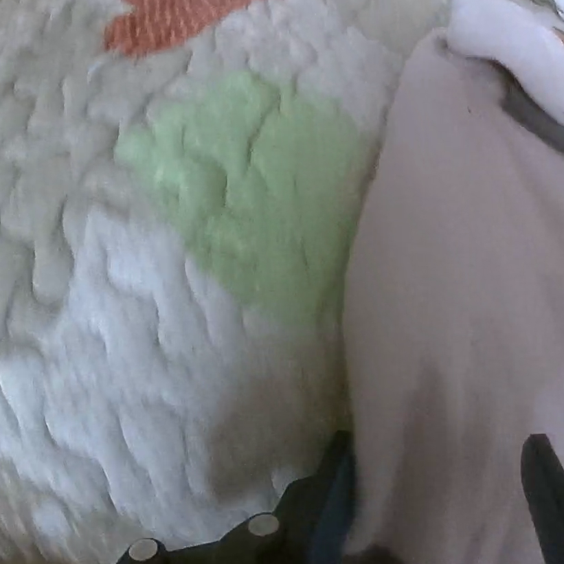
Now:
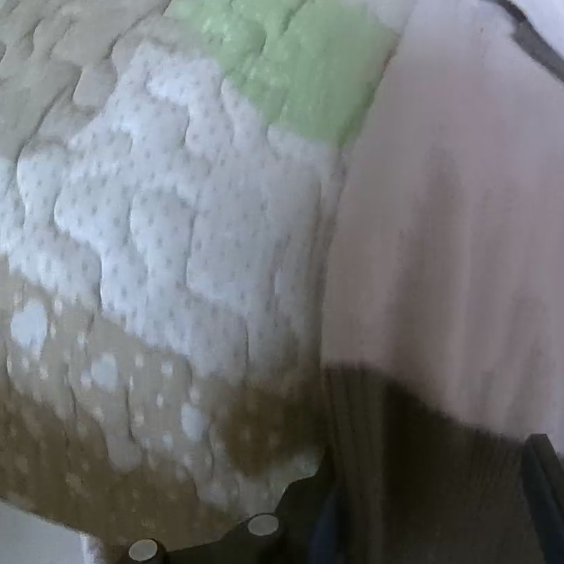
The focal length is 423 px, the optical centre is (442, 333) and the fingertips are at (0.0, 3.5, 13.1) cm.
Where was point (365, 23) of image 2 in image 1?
[338, 130]
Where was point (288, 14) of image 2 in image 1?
[249, 139]
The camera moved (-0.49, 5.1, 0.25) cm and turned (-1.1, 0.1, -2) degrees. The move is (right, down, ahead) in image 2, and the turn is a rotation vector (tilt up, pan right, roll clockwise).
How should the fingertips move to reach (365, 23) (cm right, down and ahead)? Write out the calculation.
Same point in image 1: (338, 130)
Lens distortion: too large to triangulate
Estimated depth ≈ 14.4 cm
Right of the camera ≈ -3.3 cm
Down from the camera ≈ -13.3 cm
Offset = (right, down, depth) - fingertips = (-3.3, -13.3, 14.4) - (0.0, 3.5, 13.1) = (-3.3, -16.8, 1.3) cm
Would closing now pinch that exact spot? no
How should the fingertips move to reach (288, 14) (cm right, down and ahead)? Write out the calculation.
Same point in image 1: (249, 139)
Lens distortion: too large to triangulate
Estimated depth ≈ 12.0 cm
Right of the camera ≈ -5.9 cm
Down from the camera ≈ -12.3 cm
Offset = (right, down, depth) - fingertips = (-5.9, -12.3, 12.0) - (0.0, 3.5, 13.1) = (-5.9, -15.8, -1.1) cm
Would closing now pinch that exact spot? no
